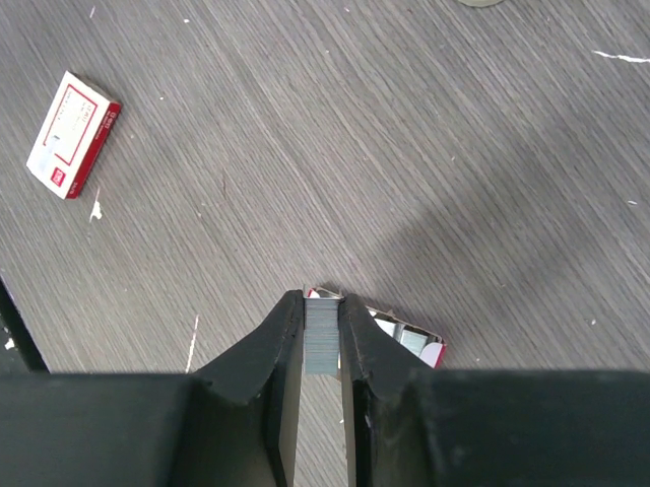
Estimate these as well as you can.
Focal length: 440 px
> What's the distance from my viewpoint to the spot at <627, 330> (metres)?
0.187
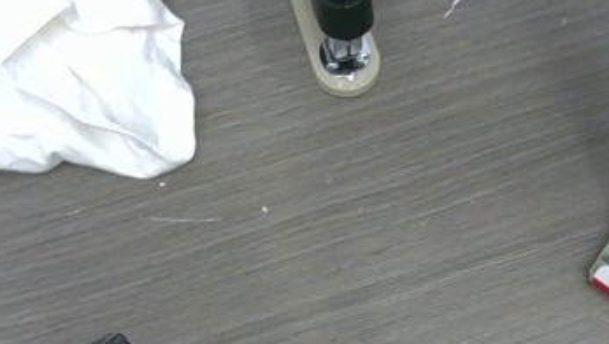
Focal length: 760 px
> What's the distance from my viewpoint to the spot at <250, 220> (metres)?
0.394
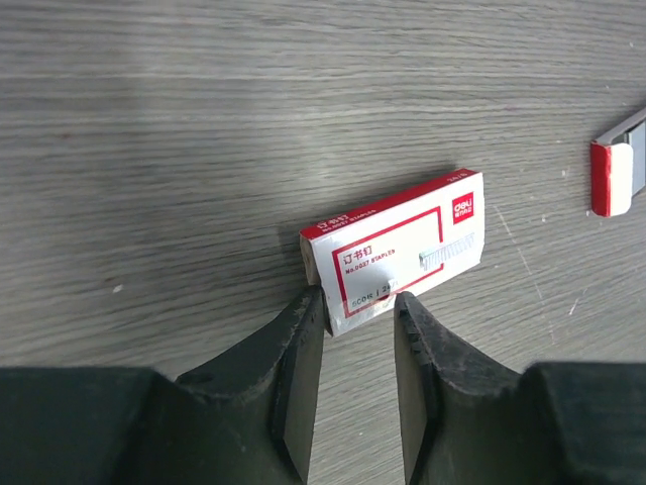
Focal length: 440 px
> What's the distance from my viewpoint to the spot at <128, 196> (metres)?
0.117
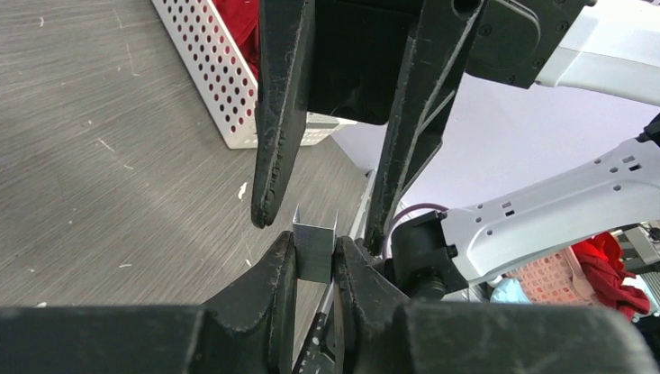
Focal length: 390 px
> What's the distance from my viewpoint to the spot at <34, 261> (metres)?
0.249
